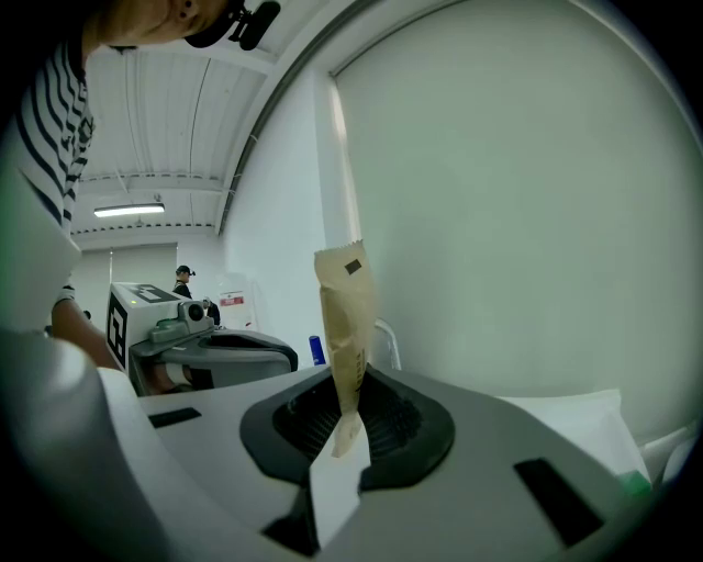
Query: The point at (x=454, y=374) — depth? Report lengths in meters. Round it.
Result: Approximately 0.43 meters
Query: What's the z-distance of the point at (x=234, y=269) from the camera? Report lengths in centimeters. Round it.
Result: Approximately 201 centimeters
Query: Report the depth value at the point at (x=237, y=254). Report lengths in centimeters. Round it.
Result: Approximately 178 centimeters
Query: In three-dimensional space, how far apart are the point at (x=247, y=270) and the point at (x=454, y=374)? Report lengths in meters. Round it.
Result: Approximately 1.67 meters
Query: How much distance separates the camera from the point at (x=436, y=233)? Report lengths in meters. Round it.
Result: Approximately 0.45 meters
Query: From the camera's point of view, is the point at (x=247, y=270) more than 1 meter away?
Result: Yep
